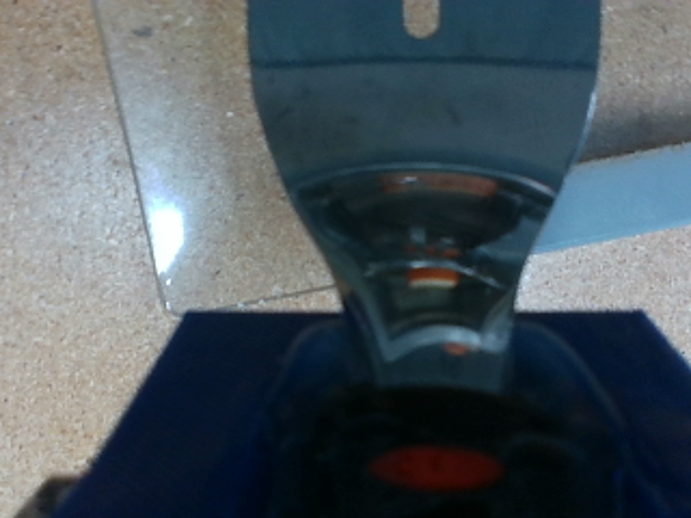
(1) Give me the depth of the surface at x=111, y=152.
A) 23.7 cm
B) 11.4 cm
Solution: A)
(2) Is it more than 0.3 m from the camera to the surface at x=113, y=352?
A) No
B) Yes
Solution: A)
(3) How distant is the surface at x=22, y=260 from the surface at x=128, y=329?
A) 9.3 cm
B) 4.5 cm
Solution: B)
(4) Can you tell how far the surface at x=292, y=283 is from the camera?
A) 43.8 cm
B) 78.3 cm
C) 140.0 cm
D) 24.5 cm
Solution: D)
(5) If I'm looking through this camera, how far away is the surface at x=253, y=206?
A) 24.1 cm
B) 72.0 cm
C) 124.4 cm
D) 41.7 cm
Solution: A)
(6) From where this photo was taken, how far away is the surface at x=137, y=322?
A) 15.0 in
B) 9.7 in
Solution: B)
